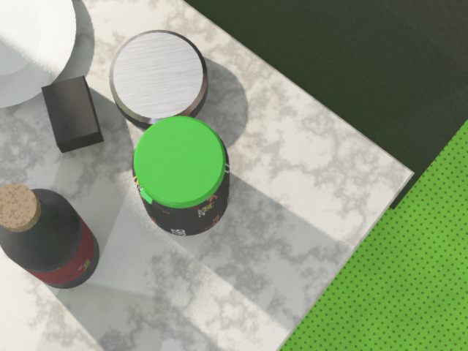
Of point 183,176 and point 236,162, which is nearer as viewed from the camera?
point 183,176

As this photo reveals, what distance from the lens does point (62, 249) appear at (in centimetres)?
80.8

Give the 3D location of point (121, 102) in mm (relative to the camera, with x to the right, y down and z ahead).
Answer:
(-96, -63, 948)

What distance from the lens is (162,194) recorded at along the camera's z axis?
32.64 inches

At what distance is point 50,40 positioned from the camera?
38.83 inches

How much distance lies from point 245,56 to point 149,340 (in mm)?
265

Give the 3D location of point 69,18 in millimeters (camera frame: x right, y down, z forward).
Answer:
(-146, -139, 984)

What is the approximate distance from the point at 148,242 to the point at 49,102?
147 millimetres

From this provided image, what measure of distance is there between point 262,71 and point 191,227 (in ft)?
0.548

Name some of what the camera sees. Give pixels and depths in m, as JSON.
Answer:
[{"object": "block", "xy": [72, 114], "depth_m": 0.947}, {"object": "can", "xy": [158, 77], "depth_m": 0.953}]

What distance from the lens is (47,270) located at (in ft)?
2.728

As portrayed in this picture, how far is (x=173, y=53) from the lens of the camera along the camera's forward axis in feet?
3.141

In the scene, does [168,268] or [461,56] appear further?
[461,56]

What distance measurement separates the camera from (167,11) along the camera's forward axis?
1002 mm

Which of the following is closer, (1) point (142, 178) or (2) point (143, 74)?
(1) point (142, 178)

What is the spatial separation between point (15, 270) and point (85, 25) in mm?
227

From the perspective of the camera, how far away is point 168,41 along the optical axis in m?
0.959

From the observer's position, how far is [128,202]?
0.966 meters
